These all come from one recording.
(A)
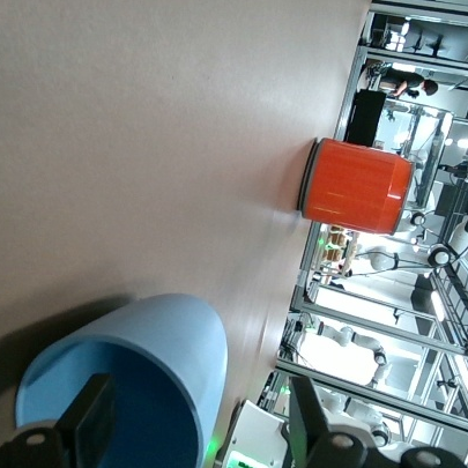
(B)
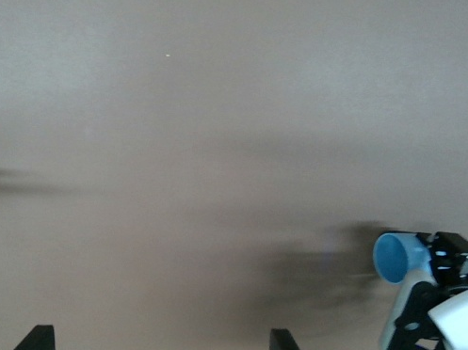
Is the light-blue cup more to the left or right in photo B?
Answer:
right
